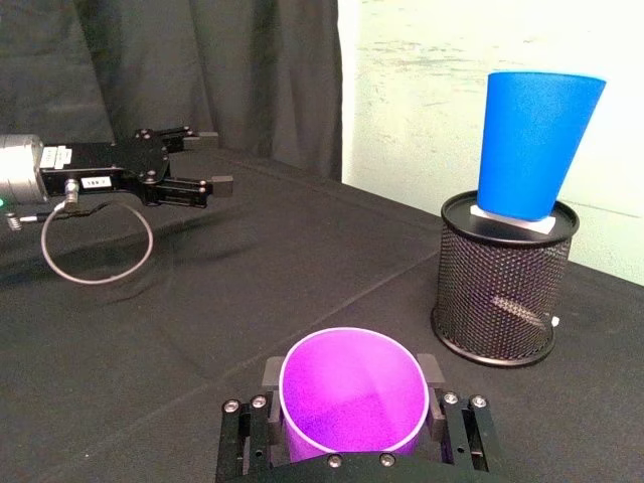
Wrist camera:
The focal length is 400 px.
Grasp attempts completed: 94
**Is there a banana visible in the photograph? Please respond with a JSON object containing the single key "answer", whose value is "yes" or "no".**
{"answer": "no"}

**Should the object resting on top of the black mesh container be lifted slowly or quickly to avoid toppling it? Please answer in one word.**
Slowly

**What's the range from the camera to the blue cup seen at x=535, y=141? No need to be exact.**
I'd estimate 221 millimeters.

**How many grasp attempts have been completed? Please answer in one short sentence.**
A total of 94 grasp attempts have been completed.

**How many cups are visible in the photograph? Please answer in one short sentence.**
There are two cups visible.

